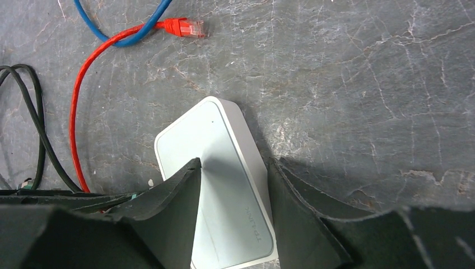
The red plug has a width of 0.6 inches.
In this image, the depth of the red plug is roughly 7.4 inches.
